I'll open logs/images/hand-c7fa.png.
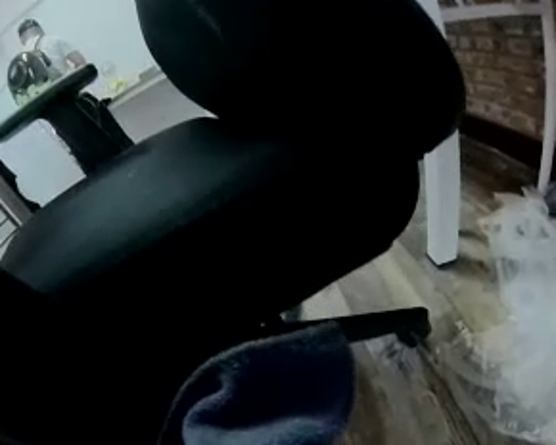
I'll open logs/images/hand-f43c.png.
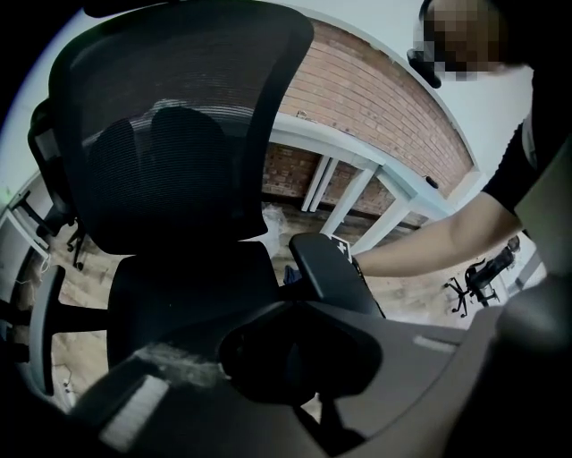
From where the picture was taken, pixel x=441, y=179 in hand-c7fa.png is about 58 centimetres away.
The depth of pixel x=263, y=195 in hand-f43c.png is 118 centimetres.
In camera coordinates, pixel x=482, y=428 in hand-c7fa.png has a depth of 35 centimetres.
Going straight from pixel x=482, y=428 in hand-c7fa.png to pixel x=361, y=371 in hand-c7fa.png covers 23 centimetres.
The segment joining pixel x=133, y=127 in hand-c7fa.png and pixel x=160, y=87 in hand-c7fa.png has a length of 51 centimetres.
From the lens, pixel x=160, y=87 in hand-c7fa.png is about 286 centimetres away.
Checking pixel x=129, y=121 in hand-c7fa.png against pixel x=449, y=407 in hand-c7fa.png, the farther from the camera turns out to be pixel x=129, y=121 in hand-c7fa.png.
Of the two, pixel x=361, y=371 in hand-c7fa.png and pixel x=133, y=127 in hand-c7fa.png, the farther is pixel x=133, y=127 in hand-c7fa.png.
